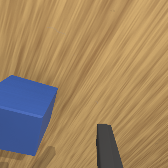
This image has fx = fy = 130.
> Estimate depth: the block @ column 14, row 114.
94 millimetres.
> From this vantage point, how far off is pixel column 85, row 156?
183 millimetres.
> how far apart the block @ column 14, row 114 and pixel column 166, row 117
158 millimetres.
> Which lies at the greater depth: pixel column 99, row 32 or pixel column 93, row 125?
Pixel column 93, row 125.
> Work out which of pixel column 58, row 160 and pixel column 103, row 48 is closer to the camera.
Pixel column 103, row 48.
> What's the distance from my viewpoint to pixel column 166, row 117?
145 millimetres.
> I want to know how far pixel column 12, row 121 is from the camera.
97 millimetres.
